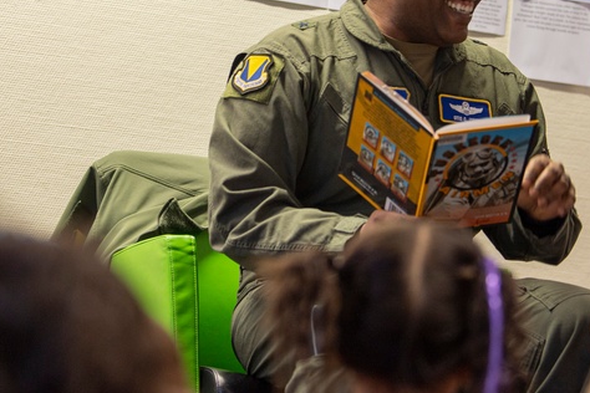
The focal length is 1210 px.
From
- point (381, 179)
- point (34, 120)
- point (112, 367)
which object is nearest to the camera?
point (112, 367)

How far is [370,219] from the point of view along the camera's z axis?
184cm

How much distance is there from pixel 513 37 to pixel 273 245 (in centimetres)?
117

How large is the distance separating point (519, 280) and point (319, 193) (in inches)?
15.6

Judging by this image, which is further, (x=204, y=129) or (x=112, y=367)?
(x=204, y=129)

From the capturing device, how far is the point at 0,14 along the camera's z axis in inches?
101

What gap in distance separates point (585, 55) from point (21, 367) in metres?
2.39

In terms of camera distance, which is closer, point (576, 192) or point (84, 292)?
point (84, 292)

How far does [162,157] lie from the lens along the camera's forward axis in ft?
8.10

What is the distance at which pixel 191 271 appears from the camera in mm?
2094

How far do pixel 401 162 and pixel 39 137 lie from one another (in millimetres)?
977

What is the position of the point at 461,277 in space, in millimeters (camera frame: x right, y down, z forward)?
(179, 88, 1318)

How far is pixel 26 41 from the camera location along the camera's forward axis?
2571 millimetres

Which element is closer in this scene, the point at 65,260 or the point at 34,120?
the point at 65,260

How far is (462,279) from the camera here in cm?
132

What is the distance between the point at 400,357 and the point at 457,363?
70 mm

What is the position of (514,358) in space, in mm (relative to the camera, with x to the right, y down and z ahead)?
(269, 199, 1508)

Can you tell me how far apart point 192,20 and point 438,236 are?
1473 millimetres

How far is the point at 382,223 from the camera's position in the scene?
5.26ft

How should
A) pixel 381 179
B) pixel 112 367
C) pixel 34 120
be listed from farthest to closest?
pixel 34 120
pixel 381 179
pixel 112 367

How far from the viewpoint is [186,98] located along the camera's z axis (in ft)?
8.83

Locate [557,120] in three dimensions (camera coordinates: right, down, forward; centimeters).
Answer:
(63, -19, 295)

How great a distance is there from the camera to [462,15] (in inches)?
92.4
